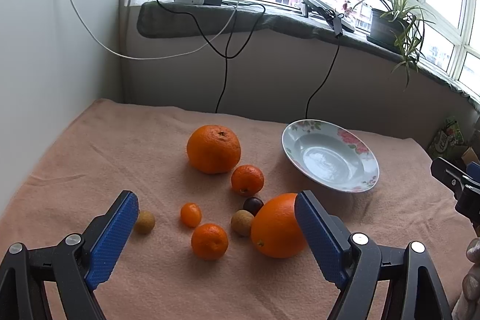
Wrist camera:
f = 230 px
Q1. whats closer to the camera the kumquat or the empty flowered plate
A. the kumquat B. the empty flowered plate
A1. A

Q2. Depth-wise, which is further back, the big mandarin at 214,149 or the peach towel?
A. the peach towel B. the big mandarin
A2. B

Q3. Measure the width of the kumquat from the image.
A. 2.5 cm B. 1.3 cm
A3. A

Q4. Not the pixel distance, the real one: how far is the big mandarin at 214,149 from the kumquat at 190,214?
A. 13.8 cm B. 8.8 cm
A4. B

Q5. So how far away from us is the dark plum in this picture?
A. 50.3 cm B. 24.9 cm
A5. B

